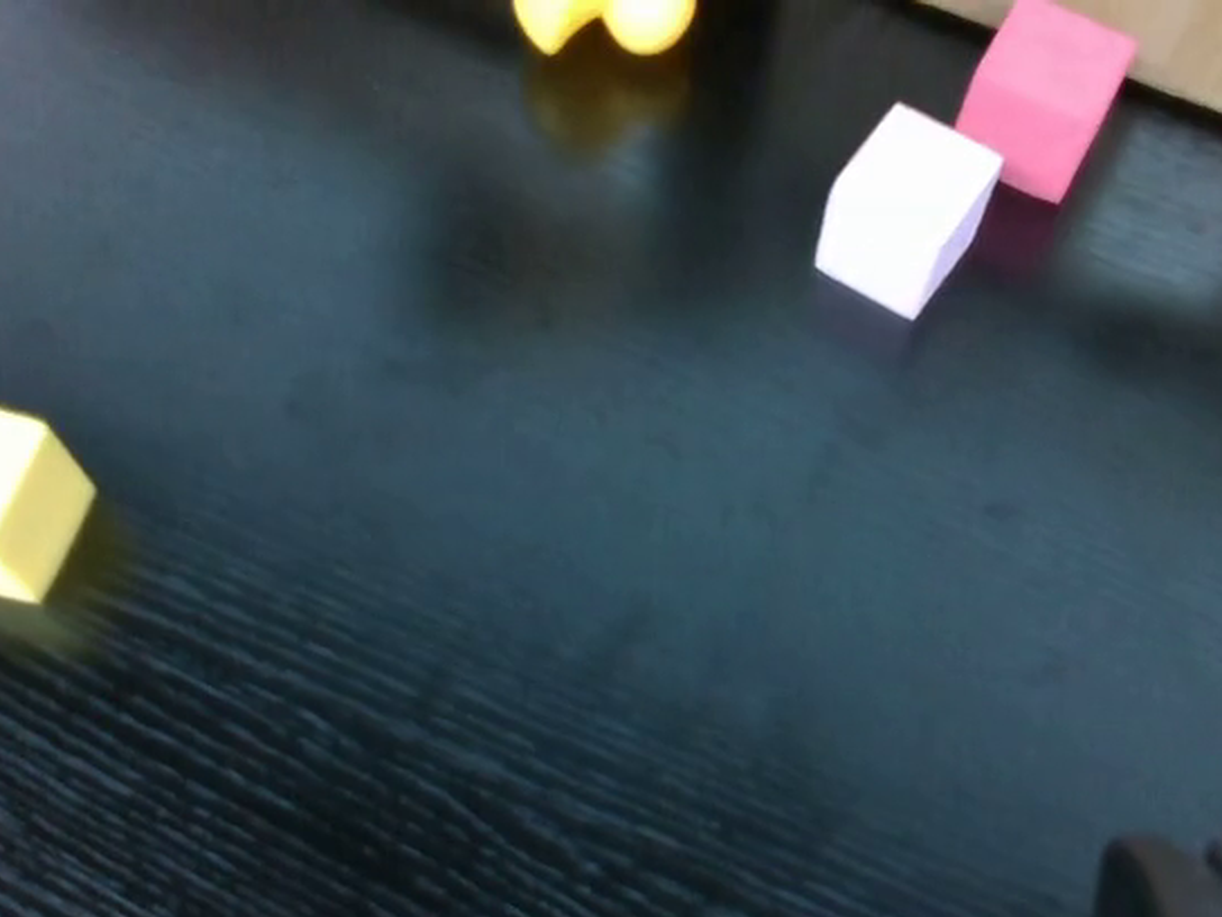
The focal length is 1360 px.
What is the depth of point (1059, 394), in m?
0.39
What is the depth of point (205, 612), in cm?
34.7
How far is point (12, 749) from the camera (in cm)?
33.0
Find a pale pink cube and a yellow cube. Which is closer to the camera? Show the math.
Pale pink cube: pixel (1050, 77), depth ≈ 38.8 cm
Yellow cube: pixel (16, 500), depth ≈ 32.6 cm
Depths: 32.6 < 38.8
Answer: yellow cube
